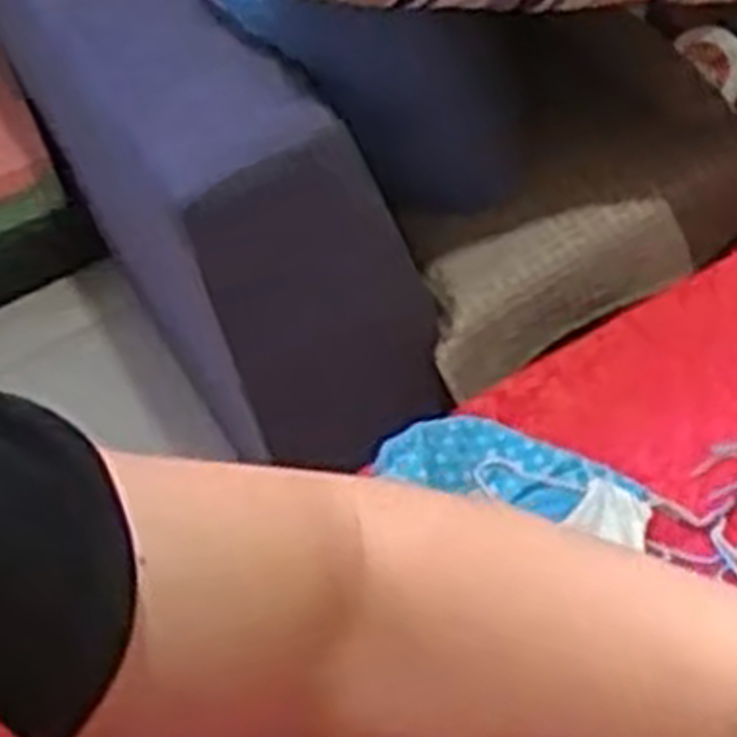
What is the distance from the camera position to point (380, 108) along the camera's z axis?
147.2cm

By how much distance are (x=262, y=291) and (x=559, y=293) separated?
0.338 metres

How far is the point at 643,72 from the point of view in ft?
4.827

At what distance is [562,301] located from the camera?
1.581 meters

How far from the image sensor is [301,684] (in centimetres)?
44.9

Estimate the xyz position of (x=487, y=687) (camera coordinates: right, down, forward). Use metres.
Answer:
(0.039, 0.102, 0.466)

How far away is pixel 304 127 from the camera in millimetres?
1234

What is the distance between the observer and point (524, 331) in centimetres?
159.8

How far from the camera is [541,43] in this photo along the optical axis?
1.436m

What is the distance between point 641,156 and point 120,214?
0.814 m

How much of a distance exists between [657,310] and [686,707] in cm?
91.7

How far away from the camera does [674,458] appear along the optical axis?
1.329 m

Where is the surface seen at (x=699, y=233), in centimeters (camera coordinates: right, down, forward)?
(39.3, -15.8, 162.7)

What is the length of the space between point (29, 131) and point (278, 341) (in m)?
0.704

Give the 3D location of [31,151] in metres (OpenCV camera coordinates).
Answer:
(-0.488, -0.321, 2.097)

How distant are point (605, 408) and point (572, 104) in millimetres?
359

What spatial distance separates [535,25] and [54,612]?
115.1cm

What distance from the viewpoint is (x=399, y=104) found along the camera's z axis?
1.476 m
